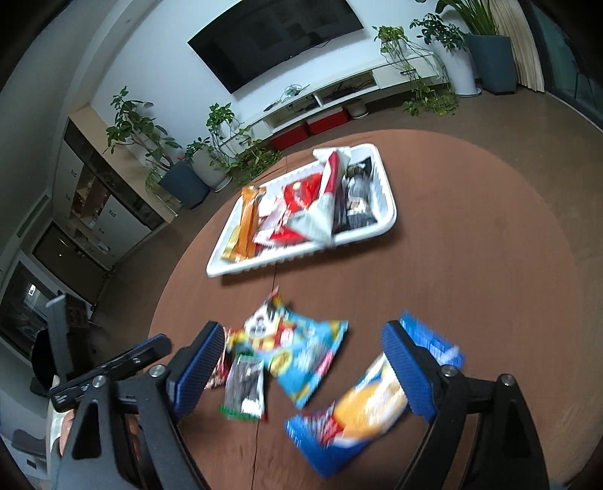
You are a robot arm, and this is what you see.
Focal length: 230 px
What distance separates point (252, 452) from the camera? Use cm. approx. 16.2 cm
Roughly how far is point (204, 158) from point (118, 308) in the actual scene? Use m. approx. 2.316 m
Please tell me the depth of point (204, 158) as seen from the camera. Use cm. approx. 206.2 cm
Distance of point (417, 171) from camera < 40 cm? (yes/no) yes
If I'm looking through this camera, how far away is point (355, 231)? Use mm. approx. 234 mm
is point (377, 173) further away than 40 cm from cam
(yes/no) no
